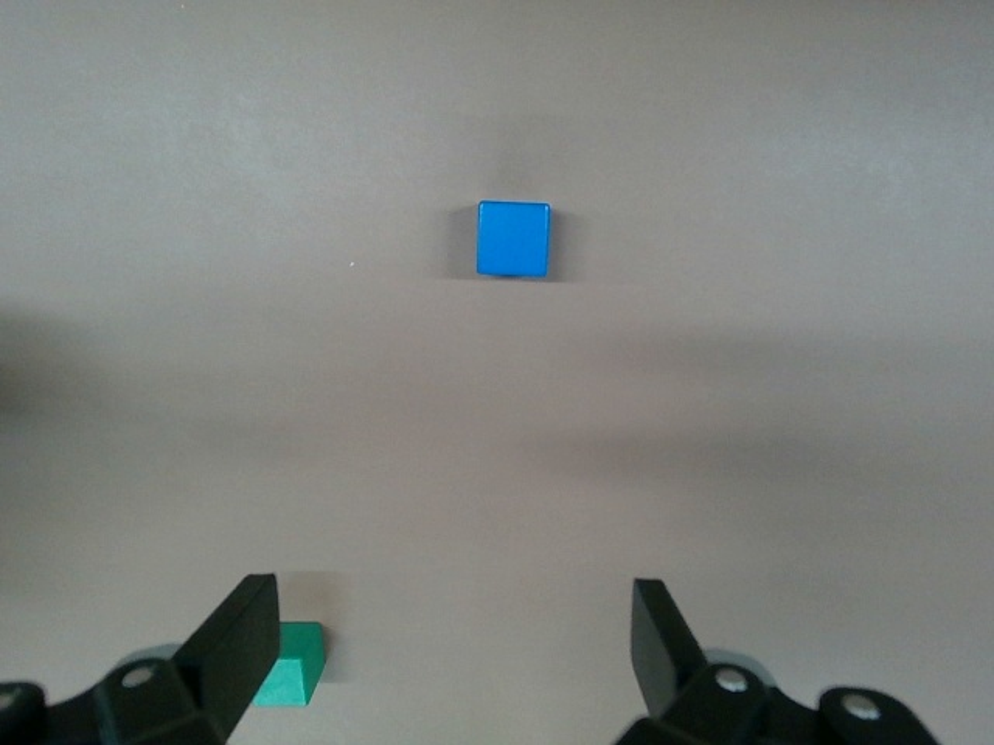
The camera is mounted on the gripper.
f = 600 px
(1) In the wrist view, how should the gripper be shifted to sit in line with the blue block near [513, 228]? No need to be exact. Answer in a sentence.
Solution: Go 0.02 m to the right and 0.13 m up.
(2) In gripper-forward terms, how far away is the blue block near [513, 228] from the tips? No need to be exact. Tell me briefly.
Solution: Roughly 0.27 m.
